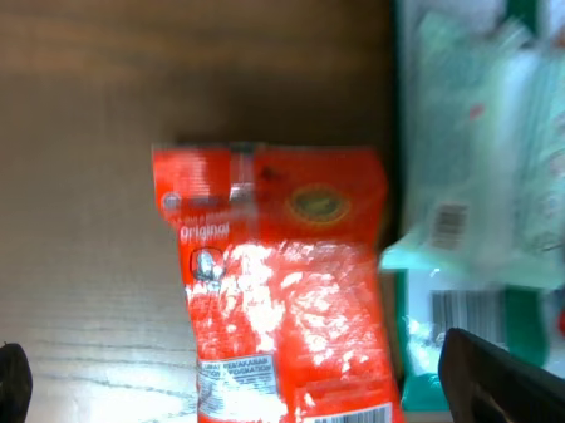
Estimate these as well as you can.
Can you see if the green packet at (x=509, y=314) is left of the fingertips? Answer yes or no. No.
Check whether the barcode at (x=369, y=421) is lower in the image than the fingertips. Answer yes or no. Yes.
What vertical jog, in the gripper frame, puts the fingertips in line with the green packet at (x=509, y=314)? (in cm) Down by 6.0 cm.
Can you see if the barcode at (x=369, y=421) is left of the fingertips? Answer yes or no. No.
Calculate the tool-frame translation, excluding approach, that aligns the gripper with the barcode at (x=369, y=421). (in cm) Right by 7.1 cm / down by 9.9 cm.
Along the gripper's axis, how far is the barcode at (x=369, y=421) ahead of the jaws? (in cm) Approximately 6.9 cm.
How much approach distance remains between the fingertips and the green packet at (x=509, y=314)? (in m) Approximately 0.102 m.
